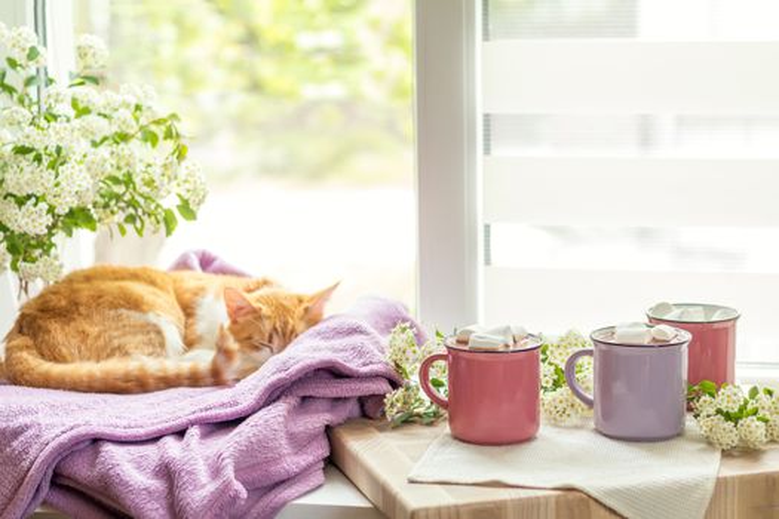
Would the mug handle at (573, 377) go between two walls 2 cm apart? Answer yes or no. no
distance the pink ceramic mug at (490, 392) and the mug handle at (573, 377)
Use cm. 10.1 cm
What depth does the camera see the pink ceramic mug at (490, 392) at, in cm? 143.0 cm
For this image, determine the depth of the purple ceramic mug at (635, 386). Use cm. 141.9 cm
